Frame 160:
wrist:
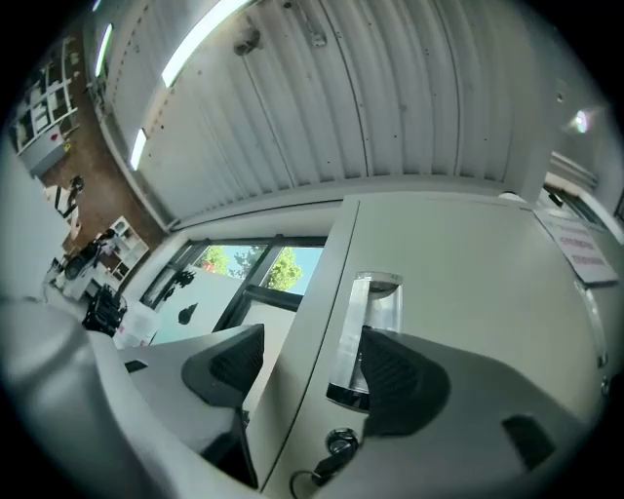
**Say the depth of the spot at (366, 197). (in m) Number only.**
0.24

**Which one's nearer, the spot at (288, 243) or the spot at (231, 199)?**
spot at (288, 243)

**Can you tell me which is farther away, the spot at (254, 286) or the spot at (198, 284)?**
spot at (198, 284)

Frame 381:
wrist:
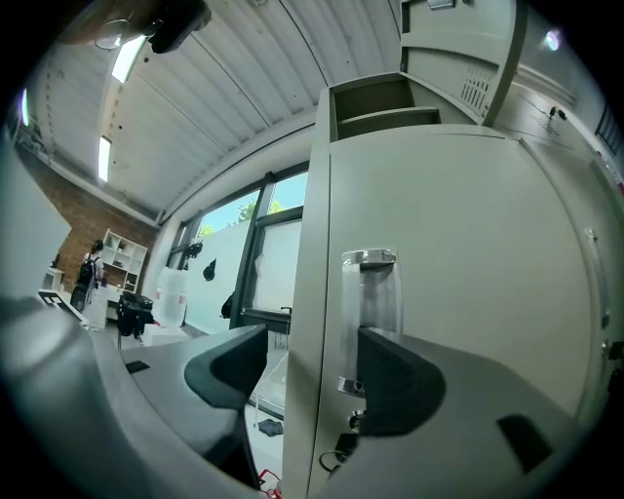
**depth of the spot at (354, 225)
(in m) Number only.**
0.12

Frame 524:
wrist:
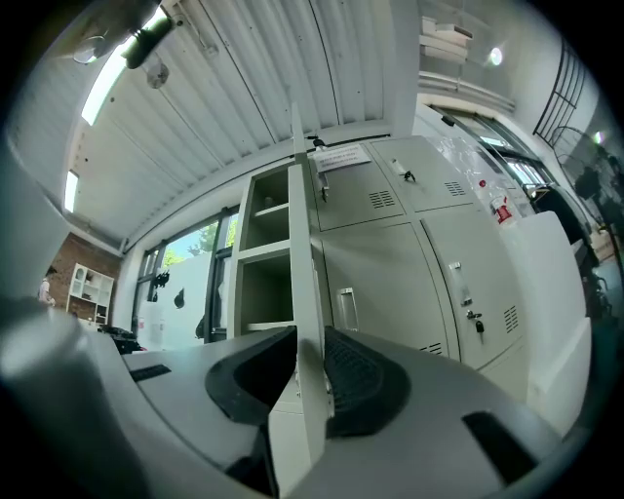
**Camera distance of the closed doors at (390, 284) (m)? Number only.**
0.33

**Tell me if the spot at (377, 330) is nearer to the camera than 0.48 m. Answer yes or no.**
Yes

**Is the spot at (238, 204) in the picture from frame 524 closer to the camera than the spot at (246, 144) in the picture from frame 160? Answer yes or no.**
No

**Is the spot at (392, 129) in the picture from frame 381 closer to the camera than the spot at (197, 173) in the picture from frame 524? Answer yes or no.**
Yes

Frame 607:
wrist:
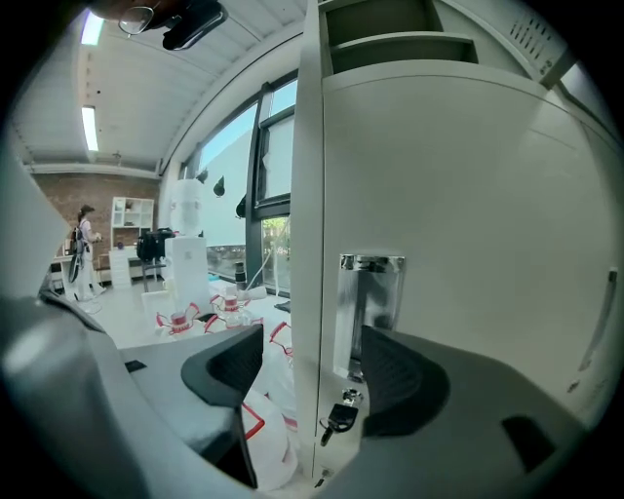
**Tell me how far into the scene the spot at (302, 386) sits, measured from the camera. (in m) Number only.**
0.13

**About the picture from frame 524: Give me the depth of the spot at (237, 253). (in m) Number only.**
0.49

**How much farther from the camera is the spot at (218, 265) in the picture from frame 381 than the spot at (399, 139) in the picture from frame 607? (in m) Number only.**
1.40

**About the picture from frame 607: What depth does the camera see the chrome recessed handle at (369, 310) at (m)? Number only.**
0.09

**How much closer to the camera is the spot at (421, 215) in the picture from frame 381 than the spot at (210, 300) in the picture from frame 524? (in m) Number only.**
1.15

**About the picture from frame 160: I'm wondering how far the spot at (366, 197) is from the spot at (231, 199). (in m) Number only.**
2.13

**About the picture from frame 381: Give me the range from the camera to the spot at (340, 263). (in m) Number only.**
0.11

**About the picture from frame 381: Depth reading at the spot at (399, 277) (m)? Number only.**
0.10

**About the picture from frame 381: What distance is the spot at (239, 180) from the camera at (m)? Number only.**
1.65

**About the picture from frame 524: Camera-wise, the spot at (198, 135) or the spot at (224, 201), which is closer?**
spot at (198, 135)

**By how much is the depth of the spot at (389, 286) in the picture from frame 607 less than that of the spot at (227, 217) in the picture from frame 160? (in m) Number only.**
1.73

